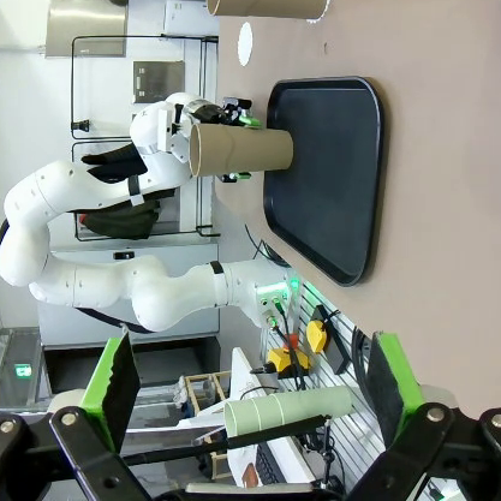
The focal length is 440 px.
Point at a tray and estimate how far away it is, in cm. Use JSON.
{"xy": [320, 203], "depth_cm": 62.4}
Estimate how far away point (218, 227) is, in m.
4.483
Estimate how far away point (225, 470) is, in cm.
164.5
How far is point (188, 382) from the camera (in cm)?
350.4
